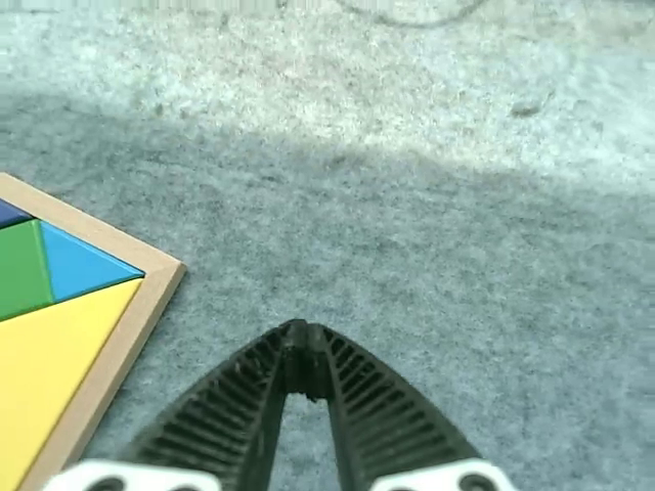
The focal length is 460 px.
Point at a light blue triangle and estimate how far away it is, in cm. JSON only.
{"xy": [80, 270], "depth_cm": 17.6}
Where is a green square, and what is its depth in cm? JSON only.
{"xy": [26, 292], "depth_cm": 17.4}
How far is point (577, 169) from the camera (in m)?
0.20
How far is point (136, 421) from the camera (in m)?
0.17
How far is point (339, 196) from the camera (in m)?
0.20
